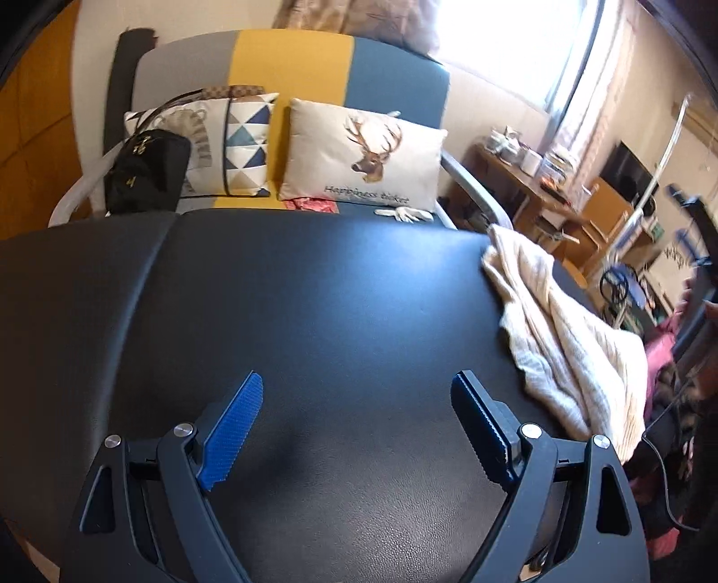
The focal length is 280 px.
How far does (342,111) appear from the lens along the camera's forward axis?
694 mm

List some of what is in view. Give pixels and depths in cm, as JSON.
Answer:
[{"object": "black bag", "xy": [148, 175], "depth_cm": 54.2}, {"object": "deer cushion", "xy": [364, 153], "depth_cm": 73.6}, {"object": "black padded table", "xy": [314, 305], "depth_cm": 33.0}, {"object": "patterned cushion", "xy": [242, 144], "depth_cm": 64.8}, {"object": "cream knitted garment", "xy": [566, 332], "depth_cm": 33.6}]

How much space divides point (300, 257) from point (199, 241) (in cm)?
15.8

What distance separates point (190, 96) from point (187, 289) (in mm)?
734

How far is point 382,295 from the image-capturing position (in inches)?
14.29

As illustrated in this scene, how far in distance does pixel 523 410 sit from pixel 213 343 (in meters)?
0.39

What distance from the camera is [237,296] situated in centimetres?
31.3

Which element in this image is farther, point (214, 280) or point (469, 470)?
point (214, 280)

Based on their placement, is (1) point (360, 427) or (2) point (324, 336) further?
(2) point (324, 336)

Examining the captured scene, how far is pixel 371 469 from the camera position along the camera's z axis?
22.0cm

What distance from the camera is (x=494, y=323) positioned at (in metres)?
0.38

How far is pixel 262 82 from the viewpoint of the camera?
62.4cm

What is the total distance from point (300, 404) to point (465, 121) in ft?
4.53

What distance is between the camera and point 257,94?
2.001 feet

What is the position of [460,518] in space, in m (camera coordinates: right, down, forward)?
(0.105, 0.215, 0.194)

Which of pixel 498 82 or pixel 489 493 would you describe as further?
pixel 498 82

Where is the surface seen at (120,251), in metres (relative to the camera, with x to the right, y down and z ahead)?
(-0.362, -0.076, 0.312)

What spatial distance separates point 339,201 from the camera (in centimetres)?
82.9
